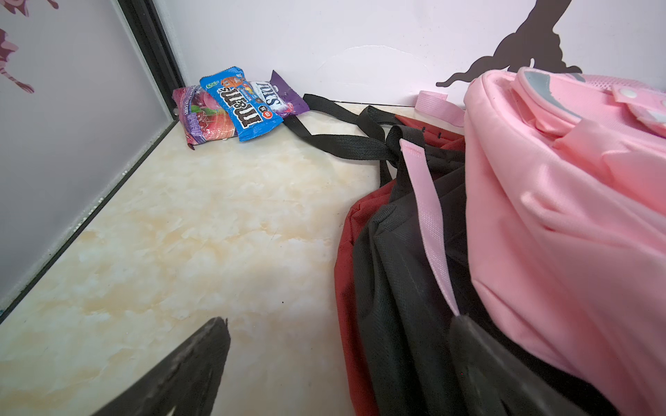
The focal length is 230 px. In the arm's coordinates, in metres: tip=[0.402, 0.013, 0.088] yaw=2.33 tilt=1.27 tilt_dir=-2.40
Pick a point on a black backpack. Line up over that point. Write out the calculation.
Black backpack: pixel (397, 270)
Spot straight below the gripper: (329, 376)
Offset right in the image ≈ 0.035 m
Offset up in the image ≈ 0.032 m
Image right, in the arm's axes = (cos(yaw), sin(yaw)) = (cos(2.33), sin(2.33)) = (-0.688, 0.725)
Image up, in the arm's axes = (-sin(yaw), cos(yaw)) = (-0.725, -0.688)
Move = offset right · image right + offset up · image up = 0.035 · (-0.688, 0.725) + 0.032 · (-0.725, -0.688) = (-0.047, 0.003) m
Goal = tip + move = (0.402, 0.013) + (-0.047, 0.003) = (0.355, 0.016) m
Distance to move = √((-0.047)² + 0.003²) = 0.047 m
Lined up to begin with (within 0.02 m)? 0.047 ≥ 0.02, so no
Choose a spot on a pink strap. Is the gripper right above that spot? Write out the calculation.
Pink strap: pixel (428, 222)
Spot straight below the gripper: (329, 376)
Offset right in the image ≈ 0.061 m
Offset up in the image ≈ 0.064 m
Image right, in the arm's axes = (cos(yaw), sin(yaw)) = (cos(2.33), sin(2.33)) = (-0.688, 0.725)
Image up, in the arm's axes = (-sin(yaw), cos(yaw)) = (-0.725, -0.688)
Move = offset right · image right + offset up · image up = 0.061 · (-0.688, 0.725) + 0.064 · (-0.725, -0.688) = (-0.088, 0.000) m
Goal = tip + move = (0.402, 0.013) + (-0.088, 0.000) = (0.314, 0.013) m
Distance to move = √((-0.088)² + 0.000²) = 0.088 m
Lined up (within 0.02 m)? 0.088 ≥ 0.02, so no
